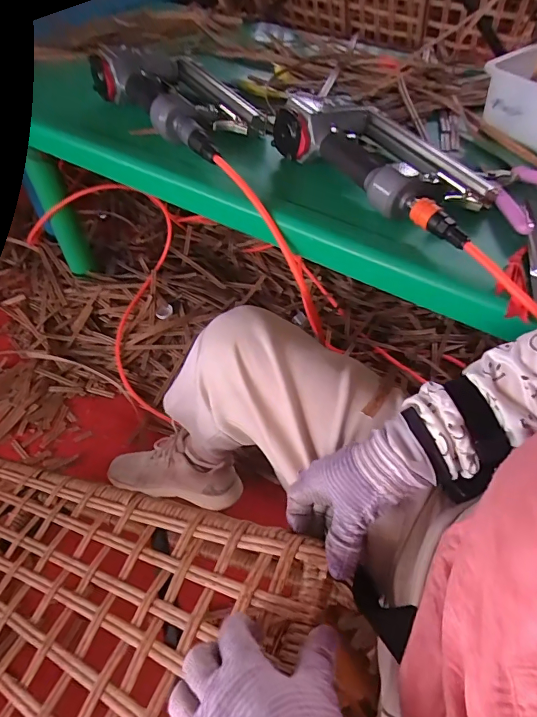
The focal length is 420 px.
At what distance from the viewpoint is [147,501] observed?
442mm

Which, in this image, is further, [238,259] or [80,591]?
[238,259]

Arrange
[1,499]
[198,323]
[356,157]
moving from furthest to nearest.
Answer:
[198,323]
[1,499]
[356,157]

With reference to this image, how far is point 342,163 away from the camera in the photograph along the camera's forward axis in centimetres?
48.9

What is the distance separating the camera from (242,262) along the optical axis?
43.45 inches

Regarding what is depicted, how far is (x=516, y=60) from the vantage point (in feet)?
1.73

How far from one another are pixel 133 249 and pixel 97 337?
32.2 cm

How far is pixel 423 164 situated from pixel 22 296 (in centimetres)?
94.3

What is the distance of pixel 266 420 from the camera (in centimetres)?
40.0

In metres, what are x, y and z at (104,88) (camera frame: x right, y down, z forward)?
(-0.237, -0.390, 0.605)

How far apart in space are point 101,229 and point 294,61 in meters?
0.76

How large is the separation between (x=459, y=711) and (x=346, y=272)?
0.37 meters

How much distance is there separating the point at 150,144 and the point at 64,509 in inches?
18.42

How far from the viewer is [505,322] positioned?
1.318 feet

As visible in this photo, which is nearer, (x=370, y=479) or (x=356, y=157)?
(x=370, y=479)

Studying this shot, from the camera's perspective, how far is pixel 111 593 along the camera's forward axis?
0.38 m

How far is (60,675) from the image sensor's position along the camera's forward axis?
34.4 centimetres

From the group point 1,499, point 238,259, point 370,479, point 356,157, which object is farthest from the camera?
point 238,259

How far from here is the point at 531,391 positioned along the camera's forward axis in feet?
0.93

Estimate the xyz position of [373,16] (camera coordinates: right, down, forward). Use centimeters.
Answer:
(21.4, -69.9, 85.4)

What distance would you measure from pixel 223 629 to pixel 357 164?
0.47 metres

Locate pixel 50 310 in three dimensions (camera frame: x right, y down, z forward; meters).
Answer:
(-0.507, -0.111, 0.974)

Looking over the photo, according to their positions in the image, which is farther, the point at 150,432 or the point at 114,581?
the point at 150,432
